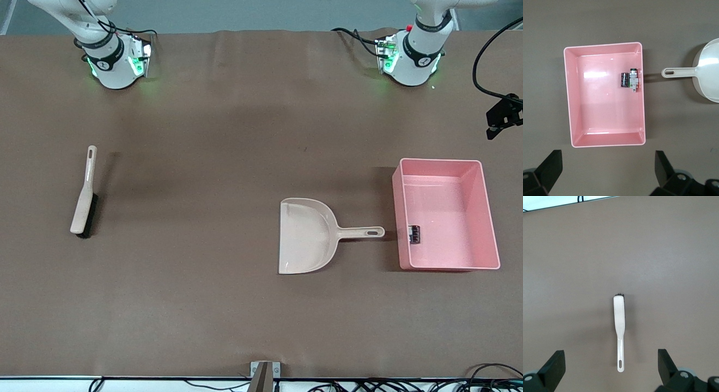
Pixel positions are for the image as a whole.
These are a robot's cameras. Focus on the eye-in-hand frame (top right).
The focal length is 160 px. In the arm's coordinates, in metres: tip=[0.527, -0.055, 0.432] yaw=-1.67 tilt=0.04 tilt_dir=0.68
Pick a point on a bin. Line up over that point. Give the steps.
Bin: pixel (605, 106)
Spot straight below the gripper: (619, 109)
Gap right in the image ≈ -0.052 m
Gap up in the image ≈ 0.012 m
Image right, in the arm's axes = (cos(yaw), sin(yaw)) = (cos(-1.67), sin(-1.67)) = (-0.099, -0.995)
Image up, in the arm's axes = (-sin(yaw), cos(yaw)) = (0.995, -0.099)
Move = gap right × image right + gap up × image up = -0.052 × (-0.099, -0.995) + 0.012 × (0.995, -0.099) = (0.017, 0.051) m
Goal = tip + move = (0.527, -0.055) + (0.017, 0.051) = (0.544, -0.004) m
Length of the move = √(0.017² + 0.051²) = 0.054 m
Lined up before the move (within 0.02 m)? 0.054 ≥ 0.02, so no
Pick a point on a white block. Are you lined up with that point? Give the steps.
White block: pixel (633, 80)
Spot straight below the gripper: (619, 109)
Gap right in the image ≈ 0.053 m
Gap up in the image ≈ 0.105 m
Image right, in the arm's axes = (cos(yaw), sin(yaw)) = (cos(-1.67), sin(-1.67)) = (-0.099, -0.995)
Image up, in the arm's axes = (-sin(yaw), cos(yaw)) = (0.995, -0.099)
Move = gap right × image right + gap up × image up = 0.053 × (-0.099, -0.995) + 0.105 × (0.995, -0.099) = (0.099, -0.063) m
Goal = tip + move = (0.527, -0.055) + (0.099, -0.063) = (0.626, -0.118) m
Length of the move = √(0.099² + (-0.063)²) = 0.117 m
Lined up (within 0.02 m)? 0.117 ≥ 0.02, so no
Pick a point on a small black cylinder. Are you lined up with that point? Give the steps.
Small black cylinder: pixel (625, 80)
Spot straight below the gripper: (619, 109)
Gap right in the image ≈ 0.024 m
Gap up in the image ≈ 0.107 m
Image right, in the arm's axes = (cos(yaw), sin(yaw)) = (cos(-1.67), sin(-1.67)) = (-0.099, -0.995)
Image up, in the arm's axes = (-sin(yaw), cos(yaw)) = (0.995, -0.099)
Move = gap right × image right + gap up × image up = 0.024 × (-0.099, -0.995) + 0.107 × (0.995, -0.099) = (0.104, -0.034) m
Goal = tip + move = (0.527, -0.055) + (0.104, -0.034) = (0.631, -0.089) m
Length of the move = √(0.104² + (-0.034)²) = 0.109 m
Lined up (within 0.02 m)? 0.109 ≥ 0.02, so no
